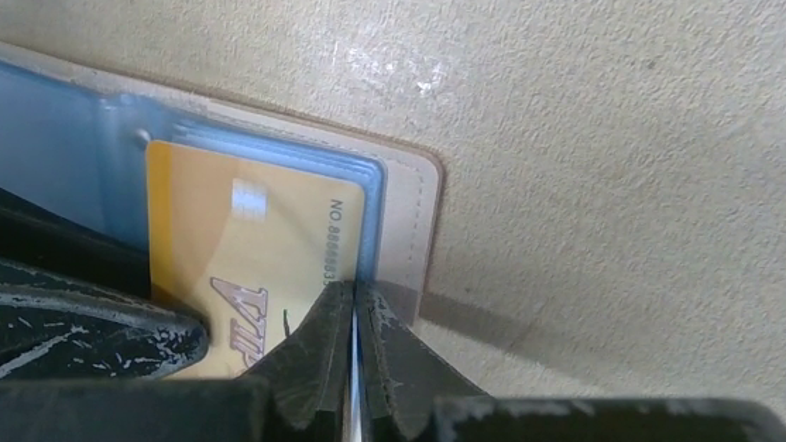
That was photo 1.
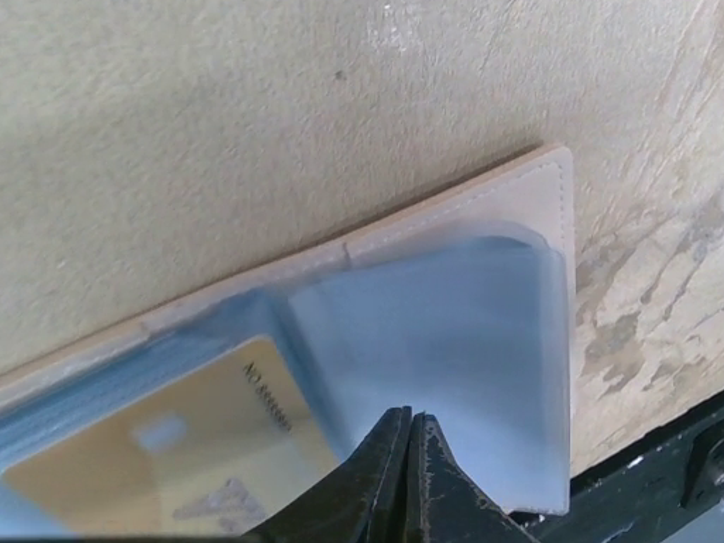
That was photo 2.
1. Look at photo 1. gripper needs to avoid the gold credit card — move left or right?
Right.
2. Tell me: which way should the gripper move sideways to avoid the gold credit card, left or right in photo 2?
Right.
